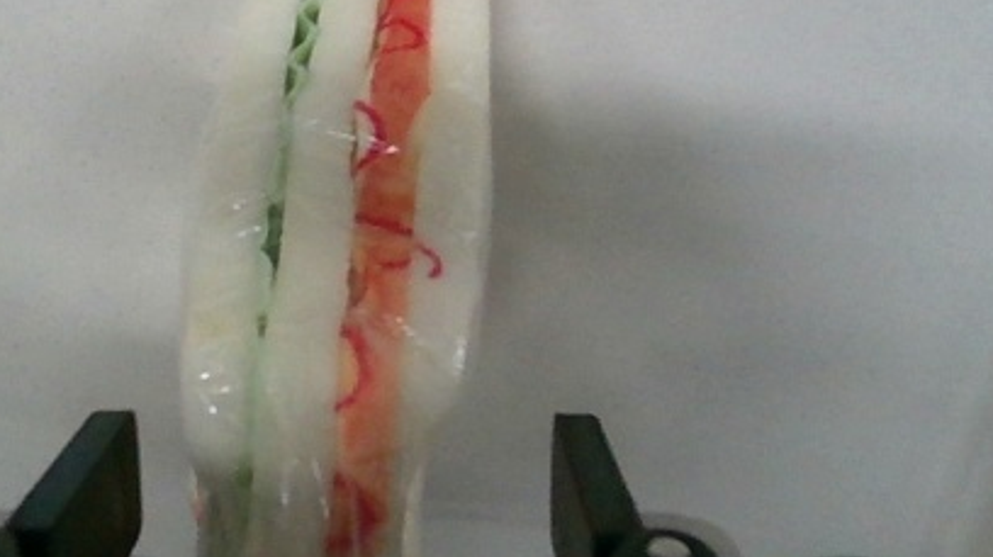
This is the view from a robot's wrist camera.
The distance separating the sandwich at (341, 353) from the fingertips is 3 cm.
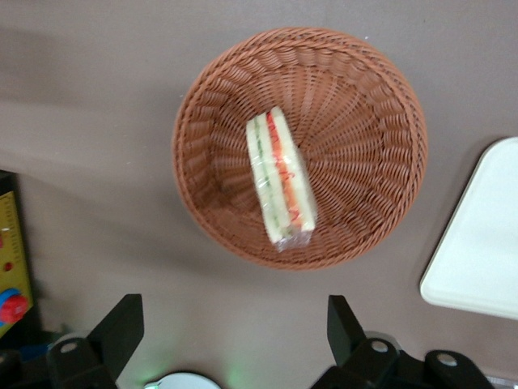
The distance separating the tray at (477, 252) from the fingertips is 44 cm.
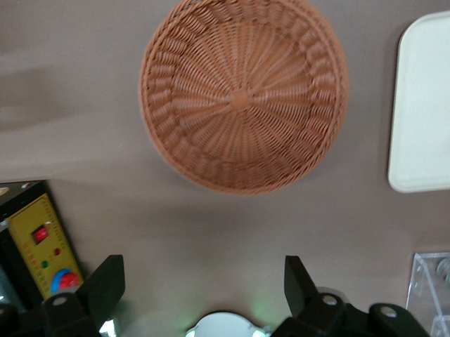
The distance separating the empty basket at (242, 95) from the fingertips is 31 cm.
